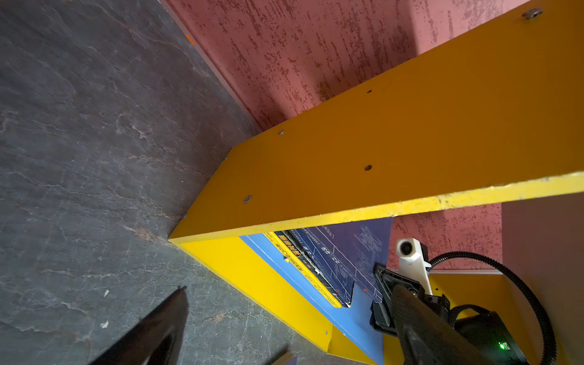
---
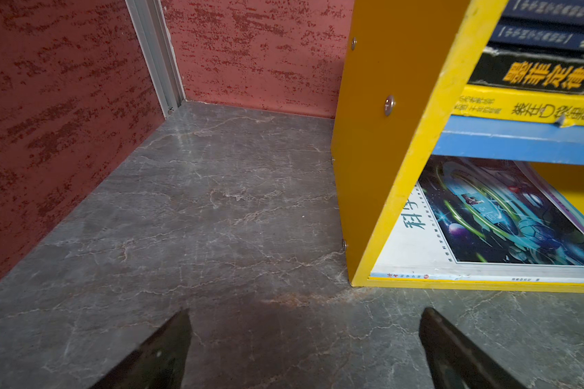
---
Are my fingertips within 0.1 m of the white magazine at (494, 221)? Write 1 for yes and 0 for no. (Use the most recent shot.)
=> 0
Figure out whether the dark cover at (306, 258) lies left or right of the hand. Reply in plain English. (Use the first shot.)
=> With the gripper as reference, the dark cover at (306, 258) sits to the right.
